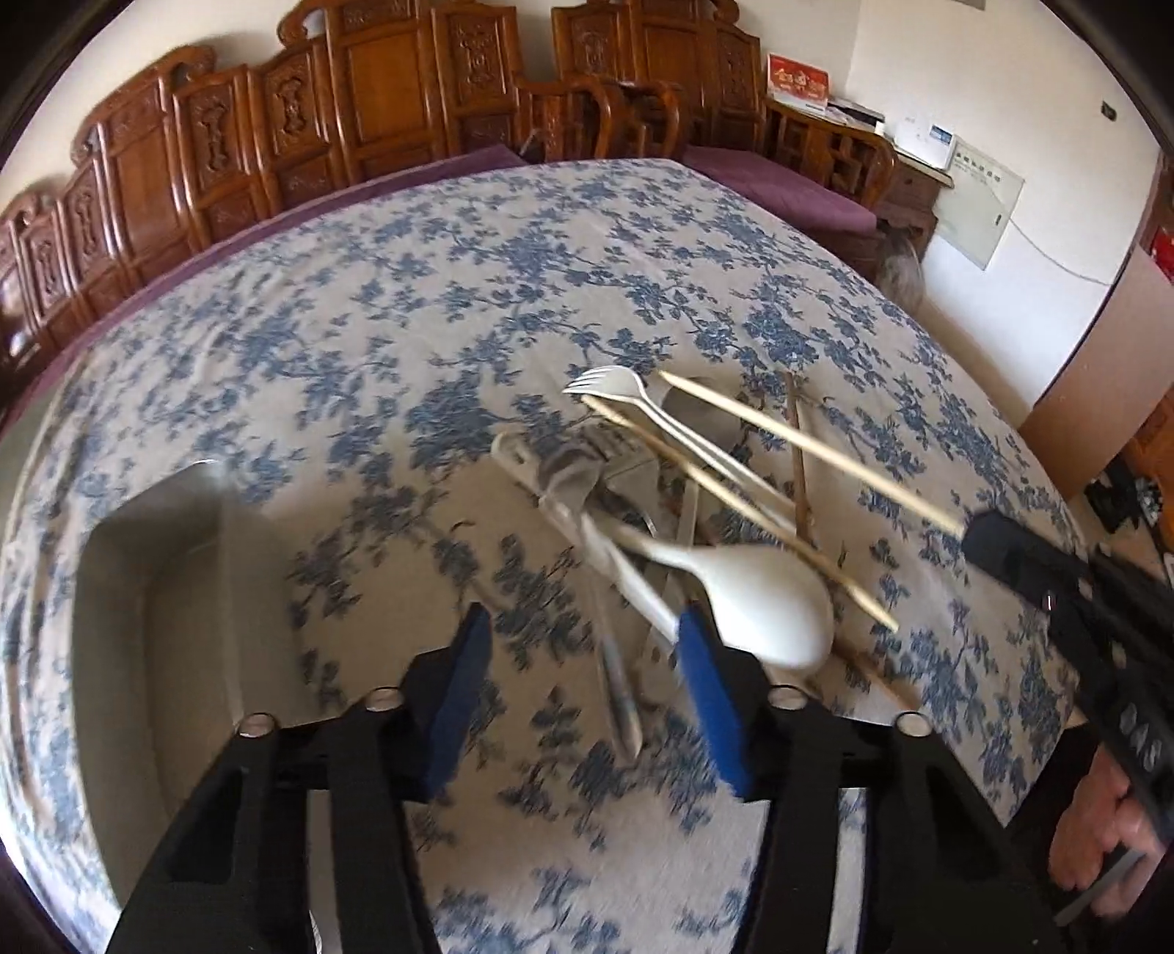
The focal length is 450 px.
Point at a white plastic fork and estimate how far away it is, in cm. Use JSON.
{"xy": [613, 382], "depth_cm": 22.4}
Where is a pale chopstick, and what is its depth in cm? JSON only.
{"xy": [862, 597], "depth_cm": 16.7}
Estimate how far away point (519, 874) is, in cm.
12.0
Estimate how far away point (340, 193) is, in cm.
78.3
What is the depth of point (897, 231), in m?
1.099
